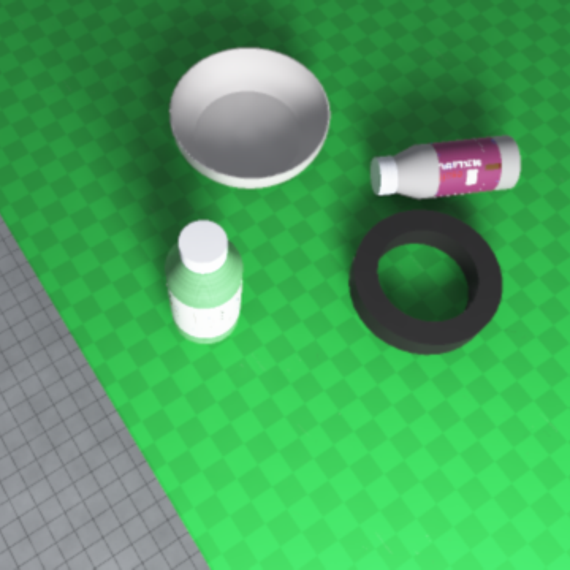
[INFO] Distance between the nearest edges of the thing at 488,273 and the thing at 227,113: 7 cm
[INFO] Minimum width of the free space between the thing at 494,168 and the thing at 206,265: 14 cm
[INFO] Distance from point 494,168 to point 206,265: 27 cm
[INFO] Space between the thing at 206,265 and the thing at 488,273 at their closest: 9 cm
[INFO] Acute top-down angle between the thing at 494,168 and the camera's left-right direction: 9°
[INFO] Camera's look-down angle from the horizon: 66°
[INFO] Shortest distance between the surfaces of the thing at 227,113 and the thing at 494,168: 4 cm
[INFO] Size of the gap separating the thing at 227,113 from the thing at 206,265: 7 cm
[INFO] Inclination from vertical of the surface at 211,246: 90°
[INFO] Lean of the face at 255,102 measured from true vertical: 90°
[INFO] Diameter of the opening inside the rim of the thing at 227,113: 13 cm
